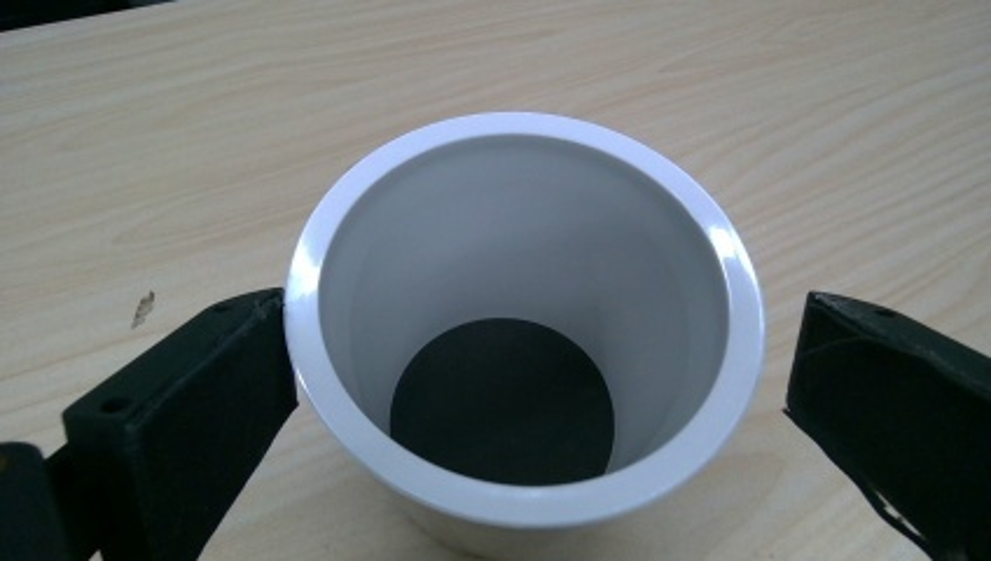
Measured across, the white cup at (515, 216) comes to 82 millimeters.
